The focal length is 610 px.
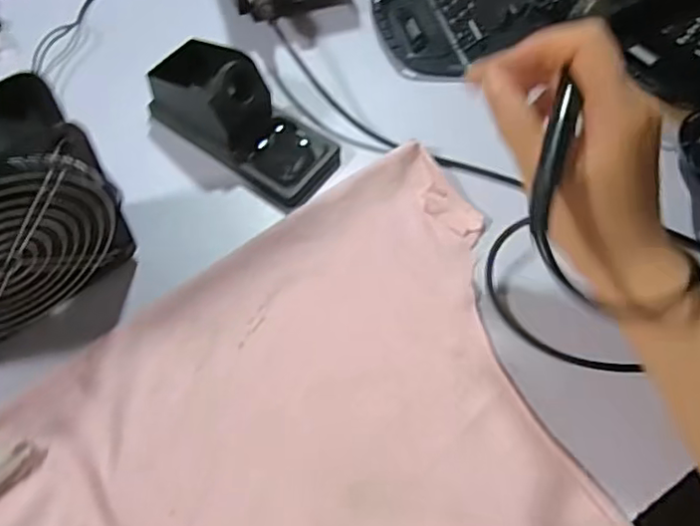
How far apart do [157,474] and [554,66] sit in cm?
31.5

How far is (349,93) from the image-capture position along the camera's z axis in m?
0.526

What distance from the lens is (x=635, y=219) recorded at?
0.320m

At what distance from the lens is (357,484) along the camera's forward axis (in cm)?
36.7

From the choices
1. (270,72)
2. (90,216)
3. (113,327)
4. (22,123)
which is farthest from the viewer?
(270,72)

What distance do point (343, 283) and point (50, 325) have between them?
20.2 cm

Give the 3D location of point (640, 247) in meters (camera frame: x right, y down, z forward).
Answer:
(0.142, -0.009, 0.323)

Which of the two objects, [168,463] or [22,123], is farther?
[168,463]

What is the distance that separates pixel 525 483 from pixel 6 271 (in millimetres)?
327

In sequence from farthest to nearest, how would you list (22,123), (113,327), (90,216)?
1. (113,327)
2. (90,216)
3. (22,123)

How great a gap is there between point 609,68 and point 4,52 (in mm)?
499

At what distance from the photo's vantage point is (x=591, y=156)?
31.2 centimetres

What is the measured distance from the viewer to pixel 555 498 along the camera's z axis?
1.236 ft

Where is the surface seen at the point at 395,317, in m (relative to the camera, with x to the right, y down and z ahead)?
(0.029, 0.036, 0.422)

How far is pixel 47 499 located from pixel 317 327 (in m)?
0.192

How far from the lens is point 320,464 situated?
1.212 feet

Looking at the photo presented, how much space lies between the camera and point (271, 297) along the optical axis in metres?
0.422

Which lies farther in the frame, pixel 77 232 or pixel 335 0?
pixel 335 0

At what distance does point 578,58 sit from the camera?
0.305m

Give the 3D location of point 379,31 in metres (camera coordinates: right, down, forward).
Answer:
(0.026, -0.210, 0.547)

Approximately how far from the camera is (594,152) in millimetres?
311

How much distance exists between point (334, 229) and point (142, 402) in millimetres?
177

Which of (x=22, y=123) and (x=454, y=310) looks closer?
(x=22, y=123)
